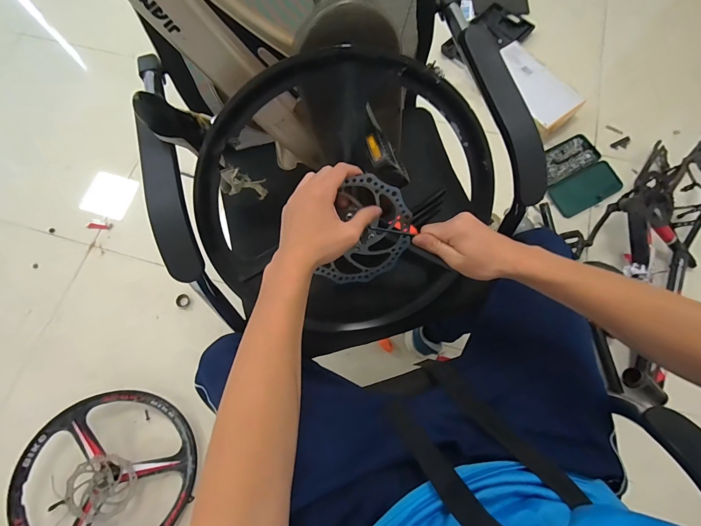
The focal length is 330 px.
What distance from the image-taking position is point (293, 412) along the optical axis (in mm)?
291

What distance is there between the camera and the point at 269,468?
247 millimetres

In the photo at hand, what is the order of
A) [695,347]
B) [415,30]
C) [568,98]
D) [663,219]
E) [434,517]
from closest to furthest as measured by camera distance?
[695,347] < [434,517] < [415,30] < [663,219] < [568,98]

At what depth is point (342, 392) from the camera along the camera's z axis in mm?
518

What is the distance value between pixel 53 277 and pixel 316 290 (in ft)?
3.354

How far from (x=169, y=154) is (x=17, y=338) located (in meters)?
1.059

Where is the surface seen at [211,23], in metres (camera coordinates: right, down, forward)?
(-0.155, -0.267, 0.371)

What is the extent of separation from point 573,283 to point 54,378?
1331mm

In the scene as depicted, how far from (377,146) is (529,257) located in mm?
231

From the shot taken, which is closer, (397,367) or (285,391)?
(285,391)

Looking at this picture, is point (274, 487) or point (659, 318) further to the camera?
point (659, 318)

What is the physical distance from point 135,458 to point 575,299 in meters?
1.164

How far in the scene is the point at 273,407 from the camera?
272 mm

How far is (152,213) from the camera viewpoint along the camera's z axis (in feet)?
1.352

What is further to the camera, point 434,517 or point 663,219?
point 663,219

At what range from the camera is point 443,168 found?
2.278ft

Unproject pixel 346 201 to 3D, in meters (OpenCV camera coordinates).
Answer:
(-0.005, -0.077, 0.417)

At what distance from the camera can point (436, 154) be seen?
27.05 inches

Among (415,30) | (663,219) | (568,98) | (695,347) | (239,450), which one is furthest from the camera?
(568,98)

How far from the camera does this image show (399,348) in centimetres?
97.0

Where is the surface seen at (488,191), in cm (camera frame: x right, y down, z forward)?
(19.8, -10.2, 47.7)

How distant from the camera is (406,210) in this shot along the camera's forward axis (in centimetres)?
43.0

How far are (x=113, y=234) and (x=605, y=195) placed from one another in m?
1.703
